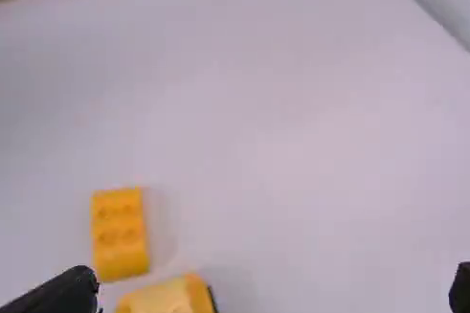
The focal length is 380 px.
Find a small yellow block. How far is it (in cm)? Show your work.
Location: (121, 234)
Edges: (114, 189), (123, 279)
Span in pixels = √((123 - 114)² + (279 - 189)²) = 90 px
Real span ≈ 6.0 cm
Distance from the camera = focal length × real span / span in pixels = 380 × 6.0 / 90 = 25.3 cm
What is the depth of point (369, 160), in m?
0.330
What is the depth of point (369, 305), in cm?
27.4
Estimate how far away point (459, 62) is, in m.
0.410
